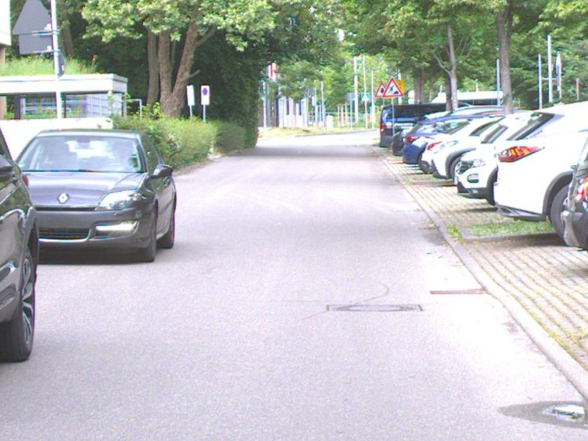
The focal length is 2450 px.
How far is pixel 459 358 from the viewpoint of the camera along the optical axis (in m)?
16.6

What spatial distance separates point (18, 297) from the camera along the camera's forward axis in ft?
47.1

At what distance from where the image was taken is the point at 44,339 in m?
15.7

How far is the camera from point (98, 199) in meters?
26.1

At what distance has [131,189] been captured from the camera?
1038 inches

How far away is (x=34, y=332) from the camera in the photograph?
51.3ft

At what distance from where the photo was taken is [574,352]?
16.5m

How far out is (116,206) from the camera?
2617 centimetres

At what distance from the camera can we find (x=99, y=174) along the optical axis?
2706 centimetres
